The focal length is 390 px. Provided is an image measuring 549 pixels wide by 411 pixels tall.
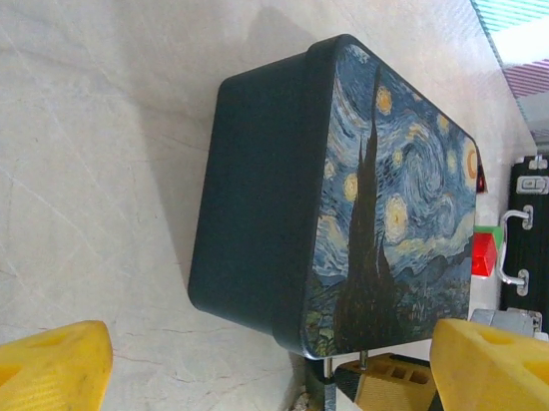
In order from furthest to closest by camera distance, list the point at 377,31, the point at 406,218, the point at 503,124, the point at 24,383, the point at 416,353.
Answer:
the point at 503,124
the point at 416,353
the point at 377,31
the point at 406,218
the point at 24,383

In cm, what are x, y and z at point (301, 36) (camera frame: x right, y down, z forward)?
(1.8, -11.0, 25.1)

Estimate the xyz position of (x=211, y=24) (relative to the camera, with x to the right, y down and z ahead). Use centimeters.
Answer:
(-3.3, -9.4, 19.9)

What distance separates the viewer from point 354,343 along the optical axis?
0.163m

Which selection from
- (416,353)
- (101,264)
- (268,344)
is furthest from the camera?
(416,353)

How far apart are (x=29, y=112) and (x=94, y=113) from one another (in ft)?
0.078

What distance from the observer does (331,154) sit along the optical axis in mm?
150

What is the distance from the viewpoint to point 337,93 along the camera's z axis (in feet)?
0.497

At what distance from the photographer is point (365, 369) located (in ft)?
0.805

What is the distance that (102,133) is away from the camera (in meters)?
0.160

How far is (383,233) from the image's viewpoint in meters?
0.177

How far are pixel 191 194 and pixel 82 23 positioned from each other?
0.086 metres

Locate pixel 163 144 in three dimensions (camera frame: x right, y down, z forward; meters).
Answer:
(-0.052, -0.029, 0.180)

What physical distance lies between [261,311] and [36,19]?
14.0 centimetres

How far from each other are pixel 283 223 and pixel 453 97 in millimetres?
374

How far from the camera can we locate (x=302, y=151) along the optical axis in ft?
0.503

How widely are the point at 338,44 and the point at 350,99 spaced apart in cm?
2.2

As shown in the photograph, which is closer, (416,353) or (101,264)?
(101,264)

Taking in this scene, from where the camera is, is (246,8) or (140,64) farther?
(246,8)

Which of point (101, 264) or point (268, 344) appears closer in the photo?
point (101, 264)

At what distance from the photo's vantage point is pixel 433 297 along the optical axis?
0.720ft

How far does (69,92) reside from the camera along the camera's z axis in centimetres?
15.0
